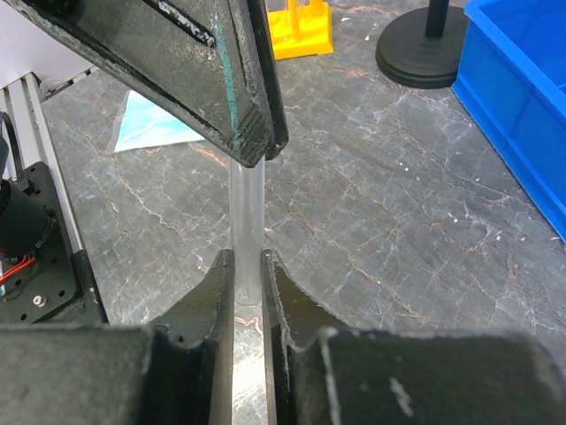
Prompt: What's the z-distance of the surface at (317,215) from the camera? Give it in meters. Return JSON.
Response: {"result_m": 0.336}

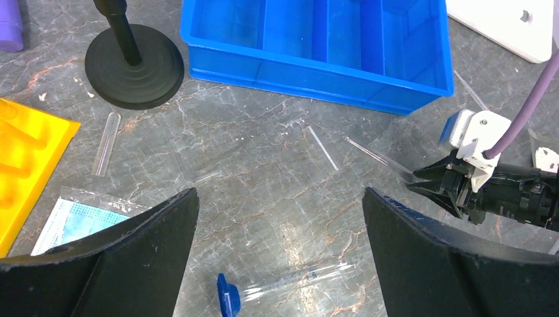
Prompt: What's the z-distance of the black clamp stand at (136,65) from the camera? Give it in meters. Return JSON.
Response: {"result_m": 0.337}

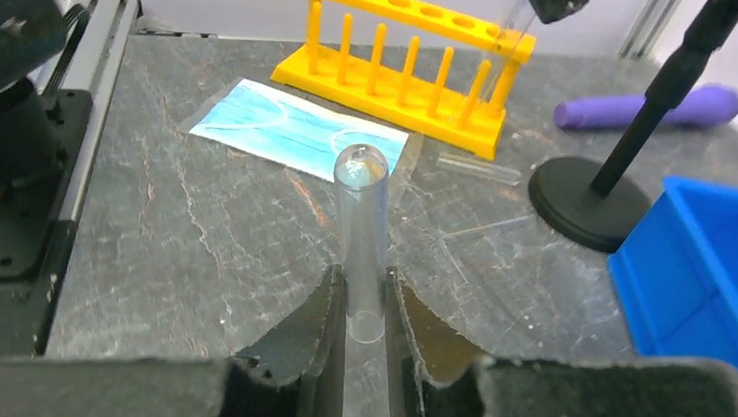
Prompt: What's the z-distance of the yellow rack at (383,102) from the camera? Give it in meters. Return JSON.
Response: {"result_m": 0.457}

